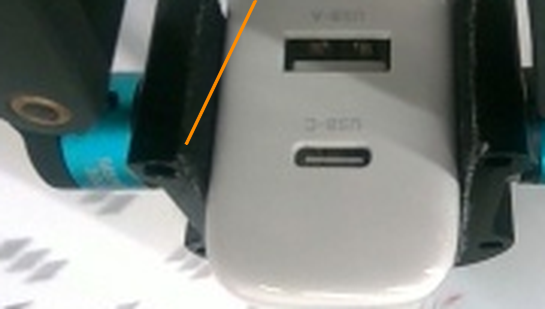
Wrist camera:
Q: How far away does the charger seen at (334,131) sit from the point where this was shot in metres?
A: approximately 0.094 metres
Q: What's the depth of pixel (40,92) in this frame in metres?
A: approximately 0.080 metres
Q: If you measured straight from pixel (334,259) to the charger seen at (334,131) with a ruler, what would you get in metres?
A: approximately 0.018 metres
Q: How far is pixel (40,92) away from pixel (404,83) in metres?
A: approximately 0.047 metres
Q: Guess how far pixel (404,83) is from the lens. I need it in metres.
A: approximately 0.095 metres
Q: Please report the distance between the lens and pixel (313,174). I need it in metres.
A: approximately 0.092 metres
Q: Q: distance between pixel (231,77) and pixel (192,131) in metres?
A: approximately 0.012 metres
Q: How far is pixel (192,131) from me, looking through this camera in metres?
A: approximately 0.092 metres
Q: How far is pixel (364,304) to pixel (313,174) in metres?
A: approximately 0.019 metres
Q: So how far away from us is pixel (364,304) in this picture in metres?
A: approximately 0.086 metres
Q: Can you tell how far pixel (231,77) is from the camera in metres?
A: approximately 0.100 metres
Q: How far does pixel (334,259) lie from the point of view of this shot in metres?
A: approximately 0.088 metres
